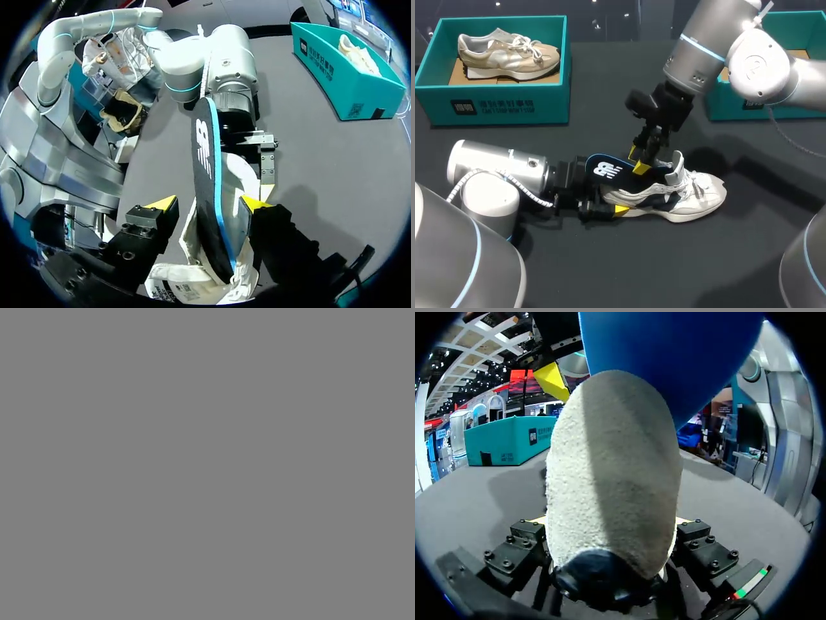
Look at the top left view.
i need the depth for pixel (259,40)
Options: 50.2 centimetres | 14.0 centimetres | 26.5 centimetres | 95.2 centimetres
50.2 centimetres
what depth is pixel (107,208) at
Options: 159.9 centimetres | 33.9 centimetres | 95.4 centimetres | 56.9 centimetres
56.9 centimetres
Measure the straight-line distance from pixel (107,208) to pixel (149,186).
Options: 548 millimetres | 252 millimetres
548 millimetres
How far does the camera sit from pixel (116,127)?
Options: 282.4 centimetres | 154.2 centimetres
154.2 centimetres
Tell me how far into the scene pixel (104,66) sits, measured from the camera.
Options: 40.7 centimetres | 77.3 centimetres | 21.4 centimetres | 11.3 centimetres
77.3 centimetres
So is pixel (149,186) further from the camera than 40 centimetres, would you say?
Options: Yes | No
No
